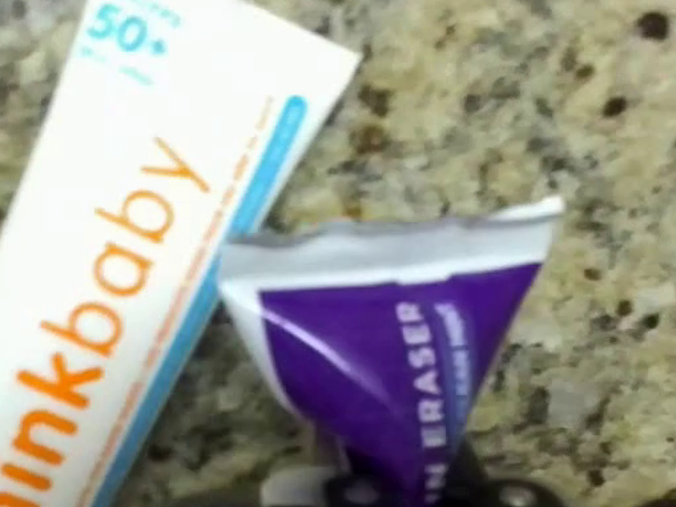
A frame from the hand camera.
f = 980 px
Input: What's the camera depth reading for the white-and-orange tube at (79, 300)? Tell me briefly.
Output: Around 0.167 meters.
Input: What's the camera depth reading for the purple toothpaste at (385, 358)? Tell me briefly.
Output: Around 0.131 meters.
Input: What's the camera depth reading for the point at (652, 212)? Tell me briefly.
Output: Around 0.213 meters.
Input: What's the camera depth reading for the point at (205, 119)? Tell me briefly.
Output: Around 0.173 meters.
